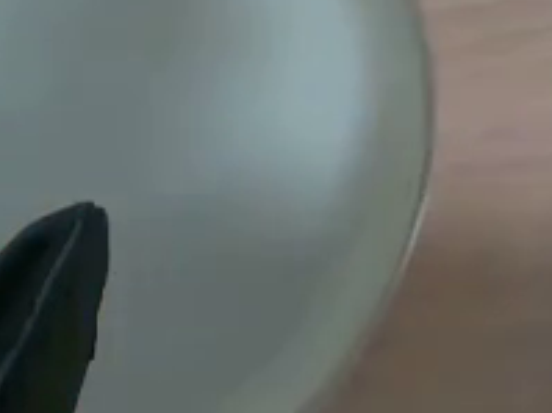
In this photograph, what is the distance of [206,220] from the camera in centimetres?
17.7

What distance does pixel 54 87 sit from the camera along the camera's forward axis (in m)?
0.193

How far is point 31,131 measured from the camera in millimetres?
191

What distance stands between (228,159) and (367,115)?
0.031 m

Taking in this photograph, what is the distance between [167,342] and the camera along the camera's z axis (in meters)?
0.170

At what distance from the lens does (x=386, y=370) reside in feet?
0.501

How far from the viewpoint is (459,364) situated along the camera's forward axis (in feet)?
0.492

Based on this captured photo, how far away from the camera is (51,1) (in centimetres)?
19.7

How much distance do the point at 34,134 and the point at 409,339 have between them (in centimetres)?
8.8

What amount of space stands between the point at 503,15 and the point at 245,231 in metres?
0.064

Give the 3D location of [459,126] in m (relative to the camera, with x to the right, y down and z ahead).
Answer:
(0.034, -0.015, 0.166)

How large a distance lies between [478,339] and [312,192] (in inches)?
1.63

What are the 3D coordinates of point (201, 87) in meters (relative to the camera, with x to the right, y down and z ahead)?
(-0.014, -0.024, 0.186)

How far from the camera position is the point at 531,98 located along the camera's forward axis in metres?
0.164

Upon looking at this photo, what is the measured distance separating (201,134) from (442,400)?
0.072 m

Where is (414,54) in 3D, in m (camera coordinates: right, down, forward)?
(0.024, -0.026, 0.156)

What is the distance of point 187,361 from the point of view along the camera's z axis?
0.547ft
